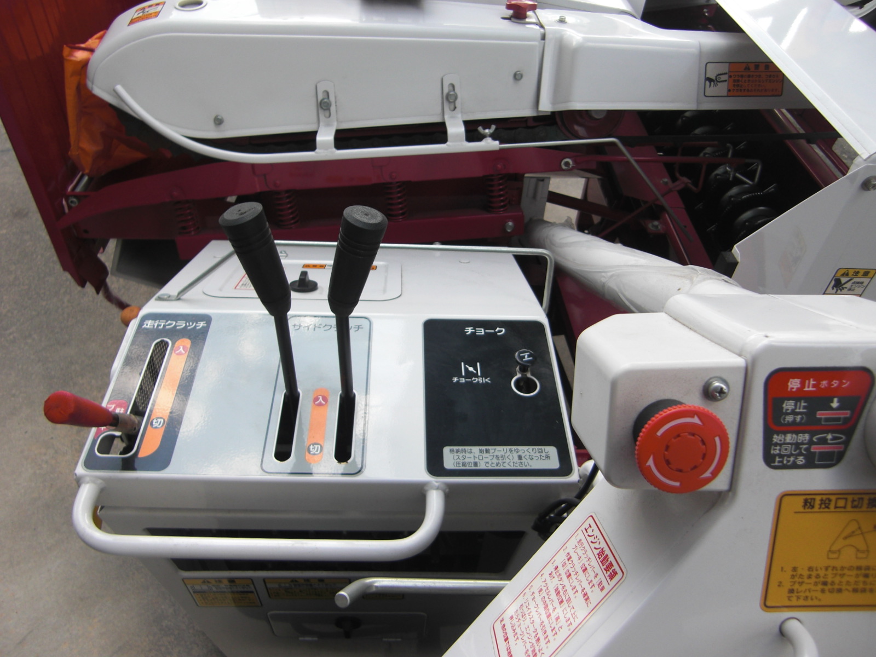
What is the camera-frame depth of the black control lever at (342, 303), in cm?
54.3
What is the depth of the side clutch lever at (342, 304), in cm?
54.3
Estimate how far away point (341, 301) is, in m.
0.528
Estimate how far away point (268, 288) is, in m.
0.527
